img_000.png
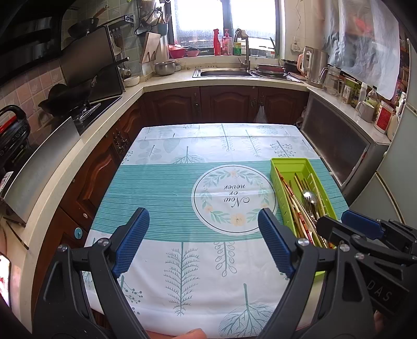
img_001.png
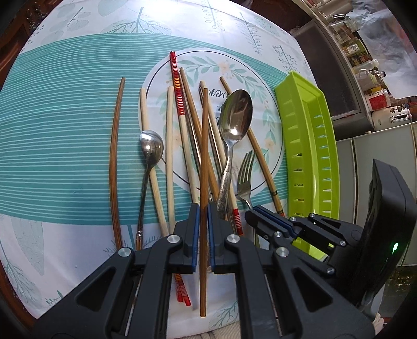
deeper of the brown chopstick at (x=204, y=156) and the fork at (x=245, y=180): The fork.
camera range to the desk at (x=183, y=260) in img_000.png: 26 centimetres.
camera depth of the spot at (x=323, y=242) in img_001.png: 11 centimetres.
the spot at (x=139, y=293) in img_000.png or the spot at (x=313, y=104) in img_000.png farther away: The spot at (x=313, y=104) in img_000.png.
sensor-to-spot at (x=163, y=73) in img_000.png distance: 105 centimetres.
